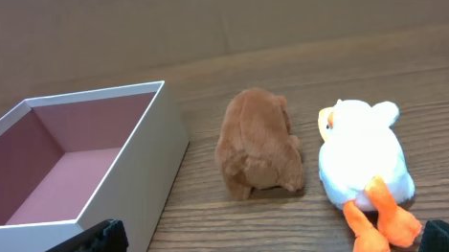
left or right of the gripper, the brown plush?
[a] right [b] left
[b]
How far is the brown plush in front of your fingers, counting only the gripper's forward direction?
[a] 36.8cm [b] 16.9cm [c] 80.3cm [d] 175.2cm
[b]
